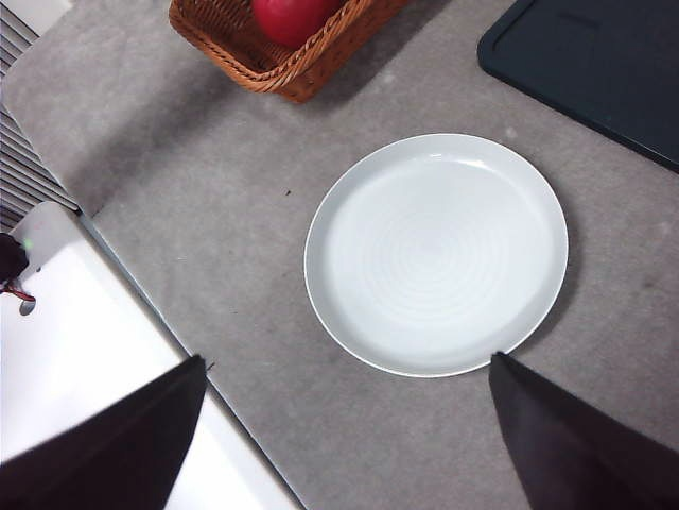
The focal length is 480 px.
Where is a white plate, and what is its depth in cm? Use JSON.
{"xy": [437, 253], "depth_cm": 35.0}
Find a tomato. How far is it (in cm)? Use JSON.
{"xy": [289, 17], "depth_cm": 41.8}
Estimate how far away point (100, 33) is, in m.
0.612
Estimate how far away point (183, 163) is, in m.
0.475
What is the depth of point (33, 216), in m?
0.525
